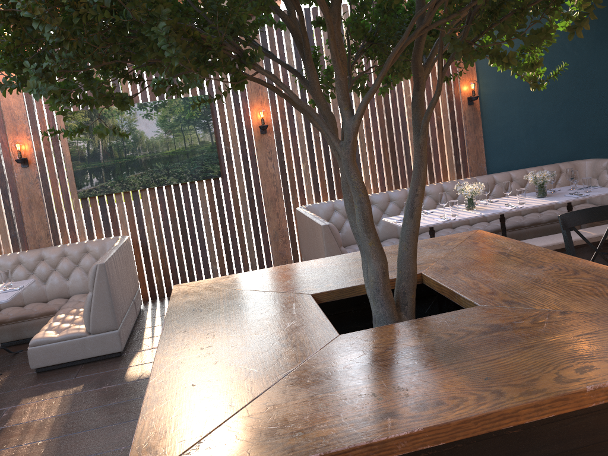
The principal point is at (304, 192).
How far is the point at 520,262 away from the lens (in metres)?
2.31

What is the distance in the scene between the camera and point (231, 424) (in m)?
1.30

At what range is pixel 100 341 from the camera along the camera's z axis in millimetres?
4563

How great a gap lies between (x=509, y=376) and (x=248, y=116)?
5367mm

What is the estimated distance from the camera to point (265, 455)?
1.15m

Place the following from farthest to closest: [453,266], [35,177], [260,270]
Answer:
[35,177]
[260,270]
[453,266]

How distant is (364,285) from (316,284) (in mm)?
234

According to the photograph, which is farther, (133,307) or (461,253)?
(133,307)

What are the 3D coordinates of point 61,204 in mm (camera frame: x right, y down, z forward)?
(-2806, 139, 6077)

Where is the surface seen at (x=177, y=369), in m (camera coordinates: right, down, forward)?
(-0.40, 0.57, 1.68)

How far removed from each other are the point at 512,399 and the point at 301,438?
19.6 inches

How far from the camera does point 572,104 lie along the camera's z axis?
283 inches

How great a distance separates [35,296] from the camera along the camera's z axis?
578 centimetres

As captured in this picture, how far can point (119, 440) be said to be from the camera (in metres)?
3.23

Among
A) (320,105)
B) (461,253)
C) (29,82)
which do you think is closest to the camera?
(29,82)

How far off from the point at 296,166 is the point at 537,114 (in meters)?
3.39

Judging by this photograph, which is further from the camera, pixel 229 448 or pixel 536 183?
pixel 536 183

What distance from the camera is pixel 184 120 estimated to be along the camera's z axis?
6188 mm

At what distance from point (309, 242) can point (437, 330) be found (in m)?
3.91

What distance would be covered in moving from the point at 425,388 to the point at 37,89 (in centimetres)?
146

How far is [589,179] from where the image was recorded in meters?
5.56

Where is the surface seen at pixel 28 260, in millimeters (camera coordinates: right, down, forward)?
(-3058, 760, 5837)

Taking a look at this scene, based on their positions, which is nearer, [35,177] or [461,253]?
[461,253]
